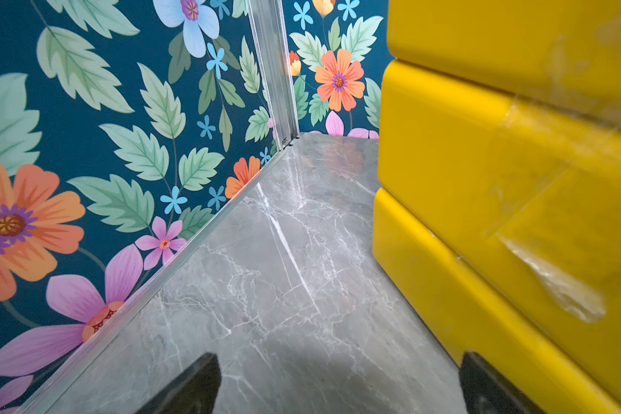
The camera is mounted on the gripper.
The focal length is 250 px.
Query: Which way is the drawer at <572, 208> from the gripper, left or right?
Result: Right
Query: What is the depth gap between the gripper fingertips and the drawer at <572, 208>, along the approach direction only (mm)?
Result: 10 mm
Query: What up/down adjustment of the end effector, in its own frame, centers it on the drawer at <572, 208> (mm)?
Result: 57 mm up
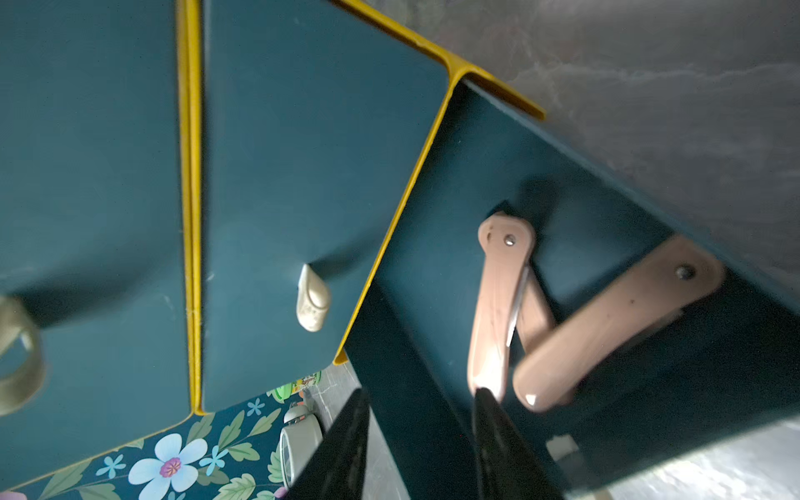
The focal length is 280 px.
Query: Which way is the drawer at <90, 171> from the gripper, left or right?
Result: Left
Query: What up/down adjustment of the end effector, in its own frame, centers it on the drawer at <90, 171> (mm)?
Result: 73 mm up
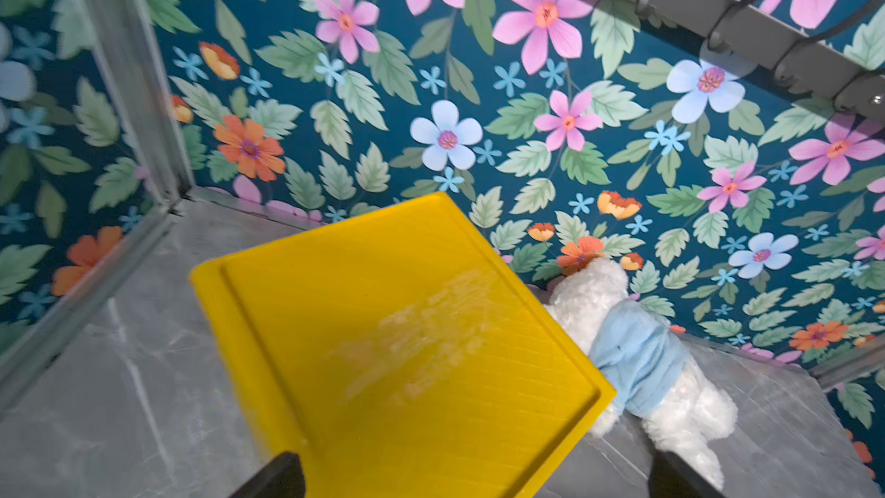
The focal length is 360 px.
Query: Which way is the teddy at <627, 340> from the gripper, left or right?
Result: Right
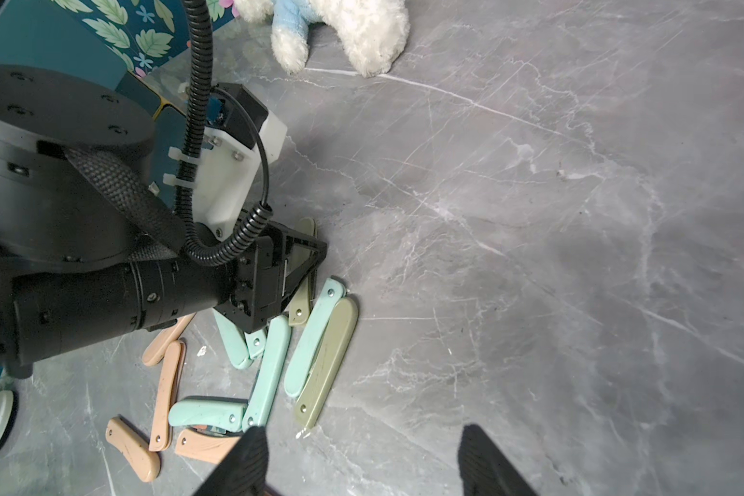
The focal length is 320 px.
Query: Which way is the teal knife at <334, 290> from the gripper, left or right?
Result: Left
